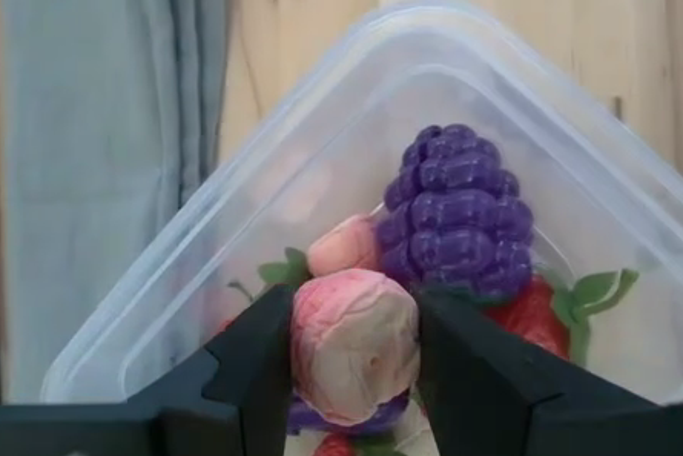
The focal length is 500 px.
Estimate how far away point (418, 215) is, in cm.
14.8
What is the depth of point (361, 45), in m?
0.11
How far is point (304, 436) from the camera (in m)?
0.21
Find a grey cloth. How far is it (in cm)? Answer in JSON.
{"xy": [106, 138], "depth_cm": 23.2}
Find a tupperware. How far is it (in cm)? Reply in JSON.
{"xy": [603, 183], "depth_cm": 17.1}
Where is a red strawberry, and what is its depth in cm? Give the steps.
Position in the image: (525, 317)
Endpoints: (516, 298), (568, 350)
Apparent size = √((568 − 516)² + (350 − 298)²) = 74 px
Real size ≈ 2.3 cm
Distance from the camera = focal length × real size / apparent size = 500 × 2.3 / 74 = 15.5 cm
